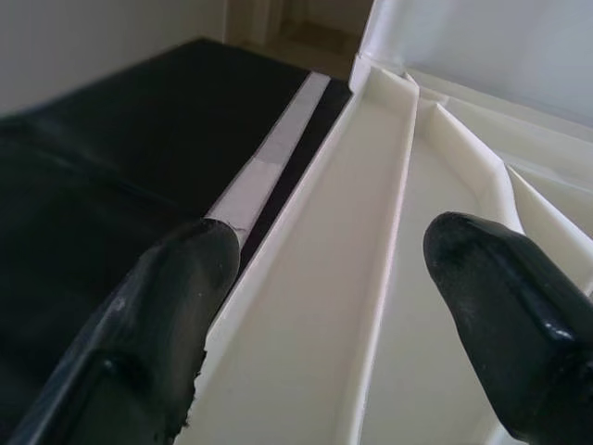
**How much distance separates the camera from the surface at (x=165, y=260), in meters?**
0.069 m

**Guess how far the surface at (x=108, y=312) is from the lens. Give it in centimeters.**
6.1 cm

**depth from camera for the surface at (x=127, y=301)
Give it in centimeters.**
6.1 cm

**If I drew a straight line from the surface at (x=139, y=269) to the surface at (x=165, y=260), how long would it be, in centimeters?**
0.5 cm

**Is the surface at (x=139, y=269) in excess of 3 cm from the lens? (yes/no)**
Yes

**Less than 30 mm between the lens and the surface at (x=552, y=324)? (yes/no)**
No

